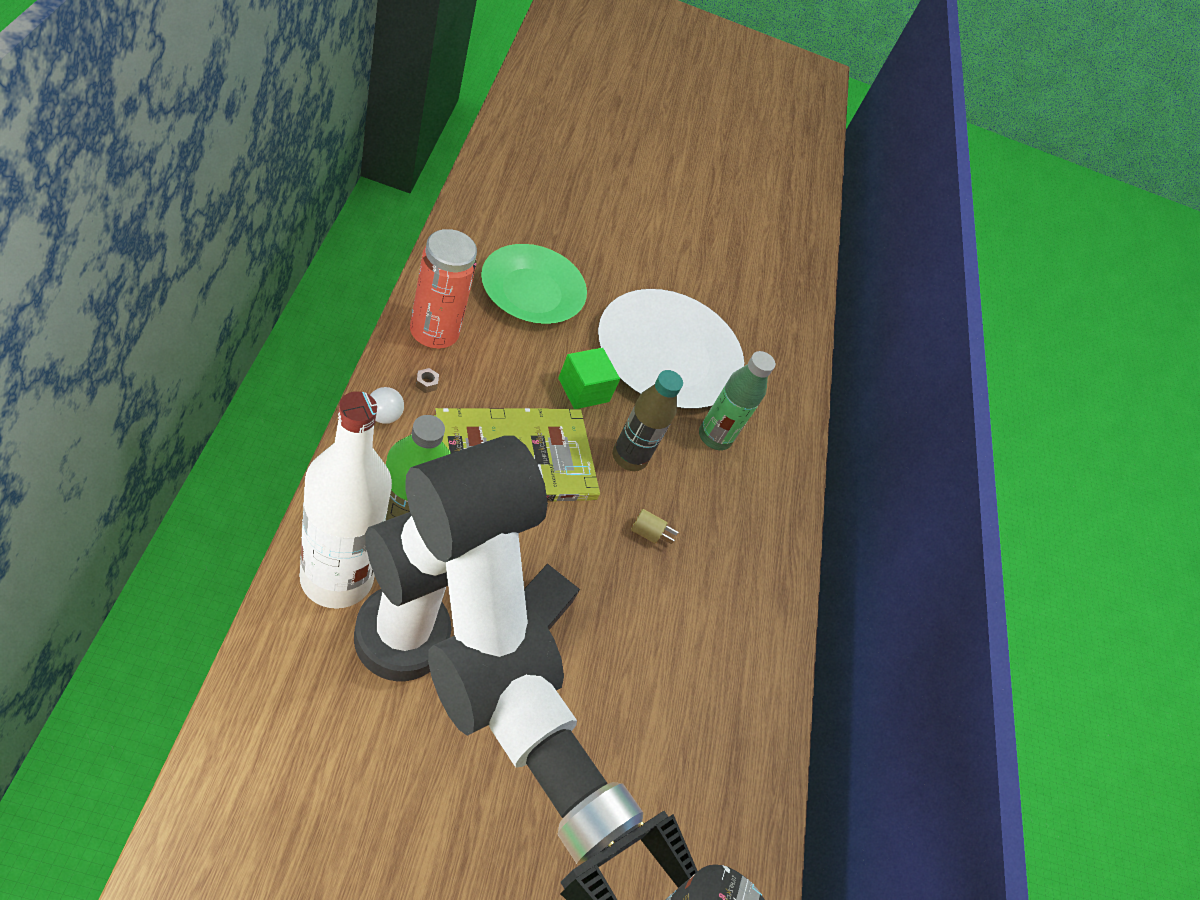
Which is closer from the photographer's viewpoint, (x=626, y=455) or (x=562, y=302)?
(x=626, y=455)

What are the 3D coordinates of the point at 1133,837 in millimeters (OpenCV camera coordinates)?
(1069, 777, 1926)

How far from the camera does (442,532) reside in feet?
2.22

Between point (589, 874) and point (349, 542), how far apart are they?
387 mm

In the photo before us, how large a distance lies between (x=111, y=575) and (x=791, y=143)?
1.38 metres

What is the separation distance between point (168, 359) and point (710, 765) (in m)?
1.05

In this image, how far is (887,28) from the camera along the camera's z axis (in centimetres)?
317.8

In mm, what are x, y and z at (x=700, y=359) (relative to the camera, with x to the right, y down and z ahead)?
(140, -126, 1339)

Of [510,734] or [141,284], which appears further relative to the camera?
[141,284]

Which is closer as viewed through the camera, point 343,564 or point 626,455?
point 343,564

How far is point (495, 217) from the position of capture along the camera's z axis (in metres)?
1.39

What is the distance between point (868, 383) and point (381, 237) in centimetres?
132.8

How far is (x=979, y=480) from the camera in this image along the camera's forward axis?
1.01 m

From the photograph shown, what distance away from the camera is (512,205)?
4.655 feet

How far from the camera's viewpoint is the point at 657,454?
4.027ft

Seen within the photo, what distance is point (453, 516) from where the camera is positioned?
66.1 cm

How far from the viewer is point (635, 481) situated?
1.19 m
